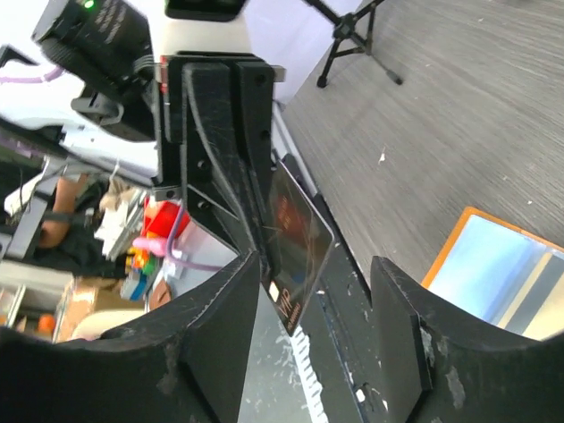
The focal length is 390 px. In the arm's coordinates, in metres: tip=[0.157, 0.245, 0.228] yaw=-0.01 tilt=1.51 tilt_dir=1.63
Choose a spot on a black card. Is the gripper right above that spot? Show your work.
Black card: pixel (299, 241)
Where the gripper would land: (542, 356)
Error right in the picture ≈ -0.028 m
Error up in the picture ≈ 0.027 m
Picture right, in the arm's axes = (cos(yaw), sin(yaw)) = (cos(-0.01), sin(-0.01)) = (1.000, -0.010)
Picture up, in the arm's axes = (-sin(yaw), cos(yaw)) = (0.010, 1.000)
Move = error right × picture right + error up × picture up = -0.028 × (1.000, -0.010) + 0.027 × (0.010, 1.000) = (-0.028, 0.027) m
New position = tip + move = (0.157, 0.245) + (-0.028, 0.027) = (0.129, 0.272) m
Distance to move = √((-0.028)² + 0.027²) = 0.039 m
Lined up (within 0.02 m)? 0.039 ≥ 0.02, so no
